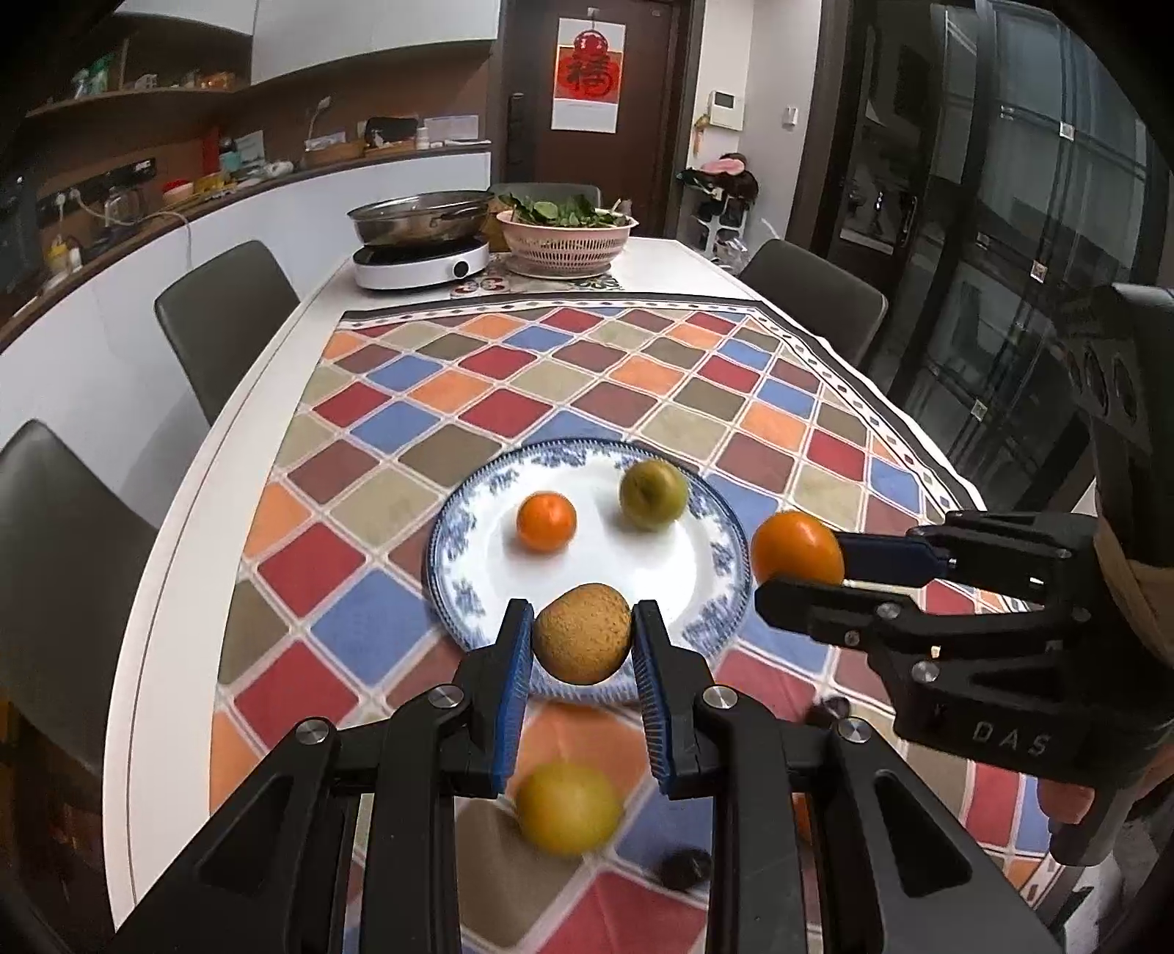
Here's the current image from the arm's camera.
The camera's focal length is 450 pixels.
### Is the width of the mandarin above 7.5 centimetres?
no

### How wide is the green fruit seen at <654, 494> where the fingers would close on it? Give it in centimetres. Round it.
5 centimetres

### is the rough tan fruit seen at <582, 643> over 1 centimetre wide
yes

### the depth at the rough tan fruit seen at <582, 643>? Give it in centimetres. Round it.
10 centimetres

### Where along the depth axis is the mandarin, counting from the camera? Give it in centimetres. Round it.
28 centimetres

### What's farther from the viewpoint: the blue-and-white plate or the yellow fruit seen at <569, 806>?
the blue-and-white plate

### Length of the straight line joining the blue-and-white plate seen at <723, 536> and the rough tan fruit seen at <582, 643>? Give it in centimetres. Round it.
23 centimetres

